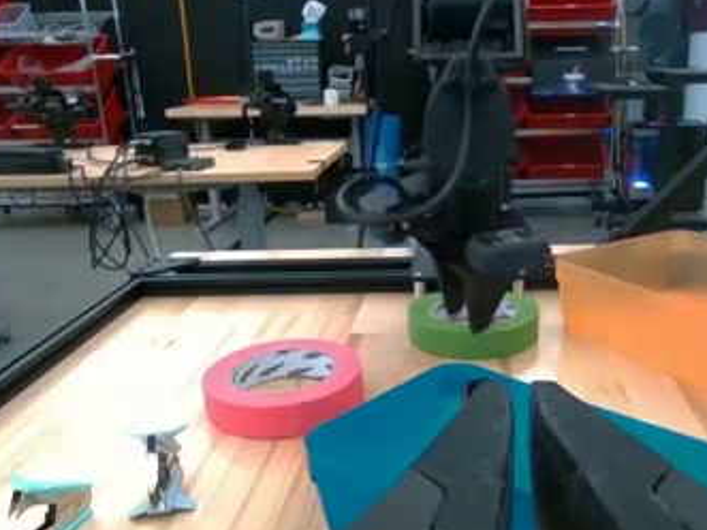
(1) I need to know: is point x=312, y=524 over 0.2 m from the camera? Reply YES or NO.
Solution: YES
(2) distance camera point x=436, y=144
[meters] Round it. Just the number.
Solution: 0.5
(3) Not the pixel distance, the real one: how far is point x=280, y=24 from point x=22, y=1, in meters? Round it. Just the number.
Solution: 1.6
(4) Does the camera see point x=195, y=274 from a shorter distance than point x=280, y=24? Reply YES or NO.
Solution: YES
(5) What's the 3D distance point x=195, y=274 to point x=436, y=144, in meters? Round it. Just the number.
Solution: 0.4
